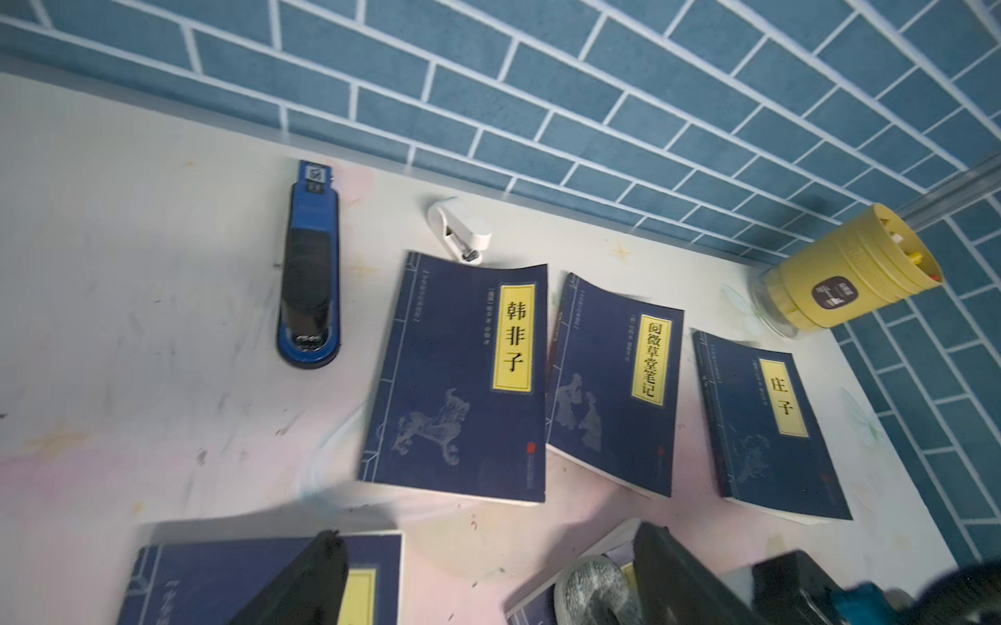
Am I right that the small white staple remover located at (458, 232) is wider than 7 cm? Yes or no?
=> no
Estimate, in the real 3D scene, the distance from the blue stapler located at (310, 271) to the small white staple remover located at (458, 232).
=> Roughly 13.8 cm in a straight line.
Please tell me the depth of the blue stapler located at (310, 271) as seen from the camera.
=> Estimated at 21.3 cm.
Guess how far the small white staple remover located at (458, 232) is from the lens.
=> Close to 31.4 cm.
